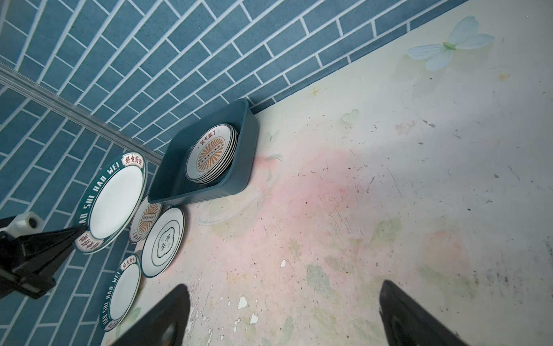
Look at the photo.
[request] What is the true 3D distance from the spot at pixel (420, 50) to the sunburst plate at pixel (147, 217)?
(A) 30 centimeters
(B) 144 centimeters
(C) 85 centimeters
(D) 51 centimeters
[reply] C
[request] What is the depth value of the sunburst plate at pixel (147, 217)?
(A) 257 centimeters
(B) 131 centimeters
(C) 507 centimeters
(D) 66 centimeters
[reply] D
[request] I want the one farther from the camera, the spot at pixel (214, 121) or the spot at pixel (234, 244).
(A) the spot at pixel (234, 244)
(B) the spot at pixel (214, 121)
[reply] B
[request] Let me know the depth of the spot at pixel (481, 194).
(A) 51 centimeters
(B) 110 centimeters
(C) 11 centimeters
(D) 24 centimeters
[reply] D
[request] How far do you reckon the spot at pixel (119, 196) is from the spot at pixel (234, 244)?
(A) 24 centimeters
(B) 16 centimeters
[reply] A
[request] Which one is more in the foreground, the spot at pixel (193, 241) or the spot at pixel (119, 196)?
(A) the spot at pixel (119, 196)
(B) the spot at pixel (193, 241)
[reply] A
